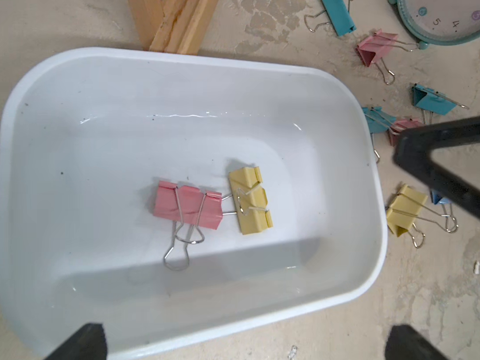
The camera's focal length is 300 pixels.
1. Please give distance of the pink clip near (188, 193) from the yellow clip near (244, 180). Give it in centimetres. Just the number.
4.6
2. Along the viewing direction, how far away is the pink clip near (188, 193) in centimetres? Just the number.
22.8
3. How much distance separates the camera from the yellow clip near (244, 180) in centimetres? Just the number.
24.3
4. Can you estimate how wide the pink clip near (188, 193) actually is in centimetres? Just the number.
2.7
